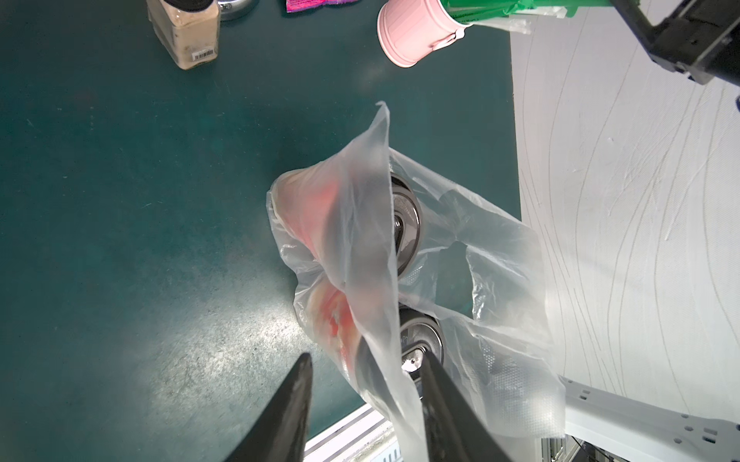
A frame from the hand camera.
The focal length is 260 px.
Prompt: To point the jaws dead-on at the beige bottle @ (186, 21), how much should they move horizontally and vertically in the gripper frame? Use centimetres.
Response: Move 14.1 centimetres left and 13.0 centimetres up.

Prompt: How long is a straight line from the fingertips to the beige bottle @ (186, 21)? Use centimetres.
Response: My estimate: 26.7 centimetres.

